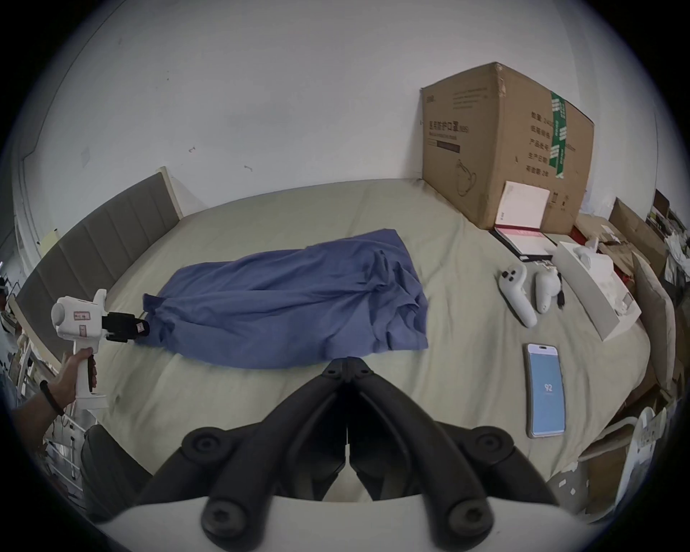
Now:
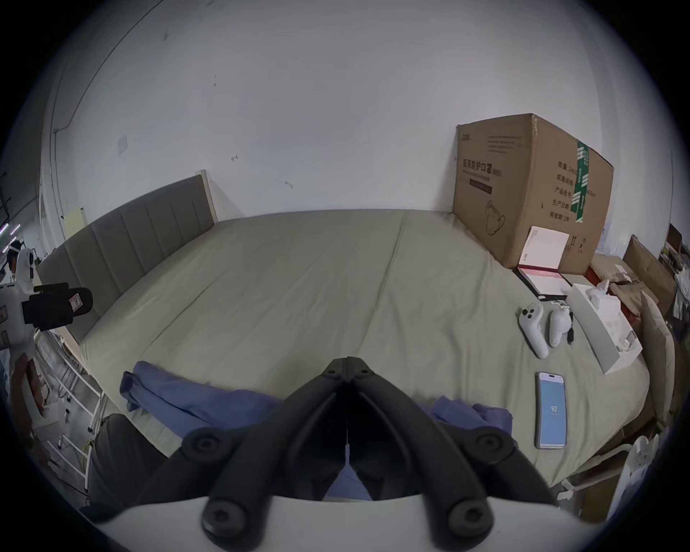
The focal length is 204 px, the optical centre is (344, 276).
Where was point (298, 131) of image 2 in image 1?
[252, 112]
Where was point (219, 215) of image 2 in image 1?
[184, 211]
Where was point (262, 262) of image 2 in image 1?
[219, 250]
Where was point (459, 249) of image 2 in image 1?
[428, 213]
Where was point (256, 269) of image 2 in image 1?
[212, 258]
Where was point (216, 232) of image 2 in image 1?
[180, 228]
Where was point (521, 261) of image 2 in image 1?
[497, 221]
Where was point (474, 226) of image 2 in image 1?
[445, 190]
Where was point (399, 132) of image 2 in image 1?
[358, 101]
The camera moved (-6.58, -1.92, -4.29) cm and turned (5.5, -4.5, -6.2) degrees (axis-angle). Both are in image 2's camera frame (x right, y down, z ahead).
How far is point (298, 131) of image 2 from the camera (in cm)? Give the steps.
In image 1: (252, 112)
Lens distortion: too large to triangulate
Estimated depth: about 88.6 cm
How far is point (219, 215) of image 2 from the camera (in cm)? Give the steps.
In image 1: (184, 211)
Lens distortion: too large to triangulate
Estimated depth: about 120.3 cm
